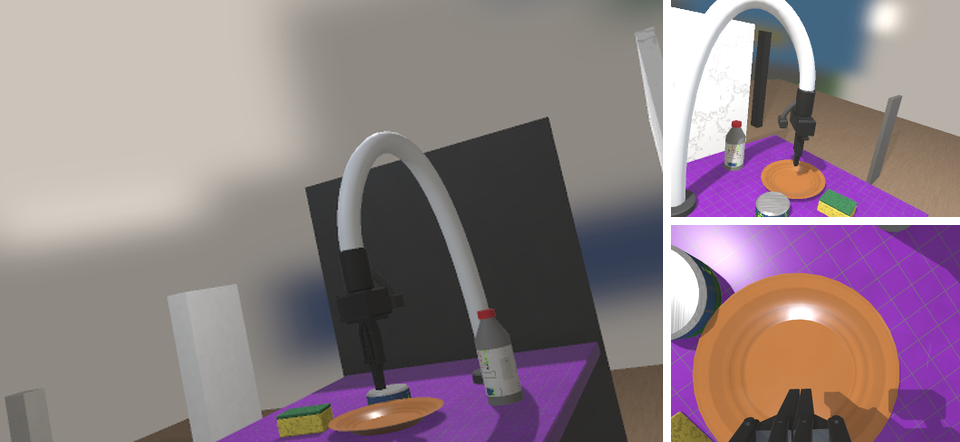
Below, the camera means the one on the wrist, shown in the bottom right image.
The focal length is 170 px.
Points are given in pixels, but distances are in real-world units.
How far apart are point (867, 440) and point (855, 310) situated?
0.13m

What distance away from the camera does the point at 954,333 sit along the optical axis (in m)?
0.20

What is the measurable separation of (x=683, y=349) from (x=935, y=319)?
10.84 inches

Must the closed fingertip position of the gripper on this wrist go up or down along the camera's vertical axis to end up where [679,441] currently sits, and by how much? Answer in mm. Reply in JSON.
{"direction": "down", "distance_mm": 54}

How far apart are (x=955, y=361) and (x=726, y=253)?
27.6 cm

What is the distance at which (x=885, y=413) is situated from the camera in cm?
17.8

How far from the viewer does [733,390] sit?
0.588 ft

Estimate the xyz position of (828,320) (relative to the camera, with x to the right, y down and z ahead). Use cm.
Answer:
(1.3, -1.3, 18.1)

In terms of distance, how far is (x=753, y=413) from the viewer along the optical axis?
18.4 cm

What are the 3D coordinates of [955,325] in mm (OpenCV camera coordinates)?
(157, -9, 194)

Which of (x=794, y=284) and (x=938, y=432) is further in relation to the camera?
(x=938, y=432)

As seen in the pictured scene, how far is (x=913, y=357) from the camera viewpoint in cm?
19.5

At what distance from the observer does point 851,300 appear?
17.0 cm

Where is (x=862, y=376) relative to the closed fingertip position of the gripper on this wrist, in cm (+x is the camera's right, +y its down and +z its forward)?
(6.1, -0.1, 5.6)

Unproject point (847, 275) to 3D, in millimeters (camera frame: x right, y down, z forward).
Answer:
(35, -62, 185)

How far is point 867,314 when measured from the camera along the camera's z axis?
171 millimetres

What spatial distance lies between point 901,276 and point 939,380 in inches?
4.93

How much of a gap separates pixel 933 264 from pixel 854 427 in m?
0.20

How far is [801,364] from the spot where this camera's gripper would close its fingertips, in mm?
58

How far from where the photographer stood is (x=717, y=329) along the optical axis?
166 mm

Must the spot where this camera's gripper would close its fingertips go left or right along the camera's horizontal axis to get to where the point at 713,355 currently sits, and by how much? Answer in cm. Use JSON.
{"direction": "left", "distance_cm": 8.8}

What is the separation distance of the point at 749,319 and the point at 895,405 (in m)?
0.19

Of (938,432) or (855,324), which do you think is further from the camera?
(938,432)

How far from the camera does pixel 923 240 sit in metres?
0.19
